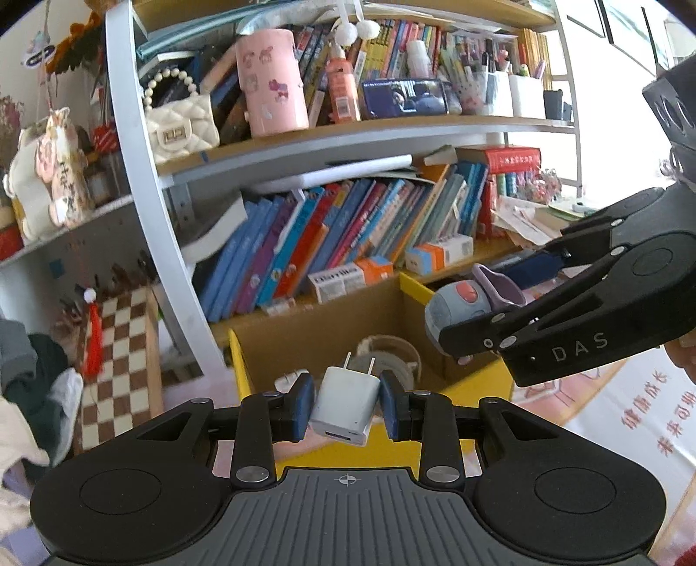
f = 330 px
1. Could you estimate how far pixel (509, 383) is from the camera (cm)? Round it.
about 27 centimeters
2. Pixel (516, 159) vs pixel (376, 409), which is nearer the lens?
pixel (376, 409)
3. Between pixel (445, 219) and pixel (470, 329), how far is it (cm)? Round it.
about 54 centimeters
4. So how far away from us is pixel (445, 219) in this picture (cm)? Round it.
about 65 centimeters
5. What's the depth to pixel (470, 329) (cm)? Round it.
about 15 centimeters
